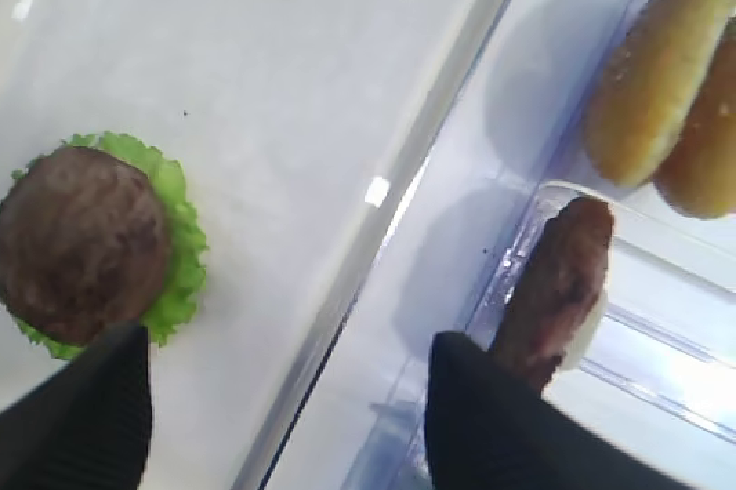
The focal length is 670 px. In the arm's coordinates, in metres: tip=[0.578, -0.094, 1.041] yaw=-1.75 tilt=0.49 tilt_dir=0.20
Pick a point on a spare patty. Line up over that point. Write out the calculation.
Spare patty: pixel (557, 289)
Where the gripper would land: (377, 307)
Gap right in the image ≈ 0.071 m
Gap up in the image ≈ 0.012 m
Image right, in the arm's axes = (cos(yaw), sin(yaw)) = (cos(-1.75), sin(-1.75)) = (-0.178, -0.984)
Image up, in the arm's axes = (-sin(yaw), cos(yaw)) = (0.984, -0.178)
Move = gap right × image right + gap up × image up = 0.071 × (-0.178, -0.984) + 0.012 × (0.984, -0.178) = (-0.001, -0.072) m
Goal = tip + move = (0.578, -0.094) + (-0.001, -0.072) = (0.577, -0.166) m
Distance to move = √((-0.001)² + (-0.072)²) = 0.072 m
Already lined up (within 0.02 m)? 0.072 ≥ 0.02, so no
